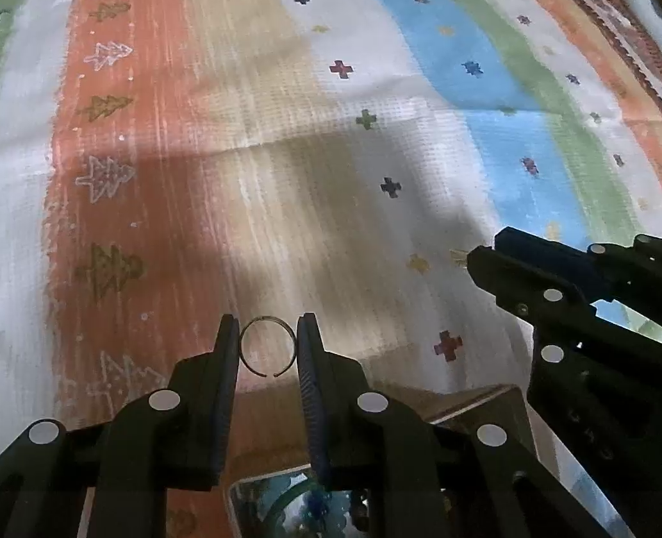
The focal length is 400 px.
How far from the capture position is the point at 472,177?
0.284 meters

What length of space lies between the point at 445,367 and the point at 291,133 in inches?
7.37

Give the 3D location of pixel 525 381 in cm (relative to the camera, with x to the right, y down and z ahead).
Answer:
(13.4, 7.7, 23.7)

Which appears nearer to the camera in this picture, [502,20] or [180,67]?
[180,67]

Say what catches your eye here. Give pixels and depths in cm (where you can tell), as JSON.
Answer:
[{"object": "striped cloth", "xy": [197, 130], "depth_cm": 24.8}, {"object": "jewelry box", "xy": [472, 403]}, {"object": "thin open metal ring", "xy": [268, 318]}]

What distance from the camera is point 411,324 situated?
23.9 centimetres

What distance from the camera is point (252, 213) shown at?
23.9 centimetres

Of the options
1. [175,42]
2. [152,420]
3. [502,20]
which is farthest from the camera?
[502,20]

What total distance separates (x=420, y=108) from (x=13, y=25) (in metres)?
0.404

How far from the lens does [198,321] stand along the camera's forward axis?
0.207 meters

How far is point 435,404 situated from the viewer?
0.737ft

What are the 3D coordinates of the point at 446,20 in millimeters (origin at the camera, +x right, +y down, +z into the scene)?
(140, -266, 360)

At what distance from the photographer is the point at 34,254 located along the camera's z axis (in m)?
0.189

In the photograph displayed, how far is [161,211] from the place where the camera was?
22.3cm

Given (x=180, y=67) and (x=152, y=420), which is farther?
(x=180, y=67)

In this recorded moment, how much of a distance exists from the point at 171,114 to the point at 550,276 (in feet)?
0.828

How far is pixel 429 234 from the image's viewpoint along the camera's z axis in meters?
0.261

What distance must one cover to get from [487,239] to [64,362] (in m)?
0.283
